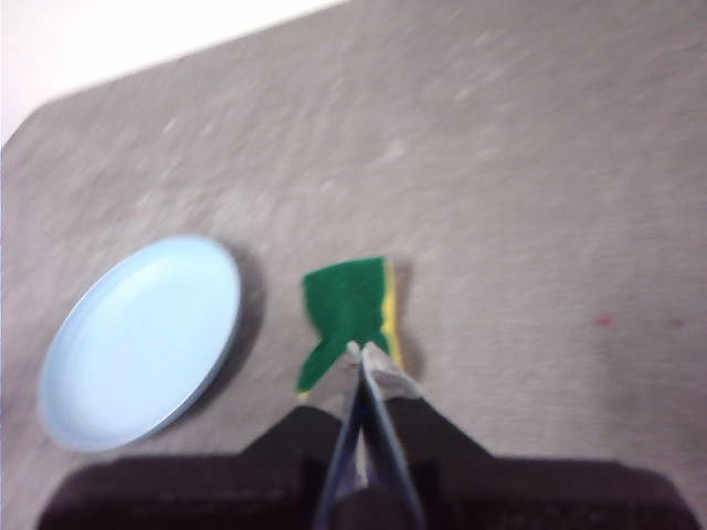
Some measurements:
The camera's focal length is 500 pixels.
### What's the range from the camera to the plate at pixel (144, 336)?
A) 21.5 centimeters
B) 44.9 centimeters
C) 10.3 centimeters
B

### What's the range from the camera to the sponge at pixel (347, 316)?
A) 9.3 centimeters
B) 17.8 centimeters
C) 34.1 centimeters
C

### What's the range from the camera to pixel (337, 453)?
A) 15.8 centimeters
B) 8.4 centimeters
B

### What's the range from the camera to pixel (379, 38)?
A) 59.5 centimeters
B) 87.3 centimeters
A

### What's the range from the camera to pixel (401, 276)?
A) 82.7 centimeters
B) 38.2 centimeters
B

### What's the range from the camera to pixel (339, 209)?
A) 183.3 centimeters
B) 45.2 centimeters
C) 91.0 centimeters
B

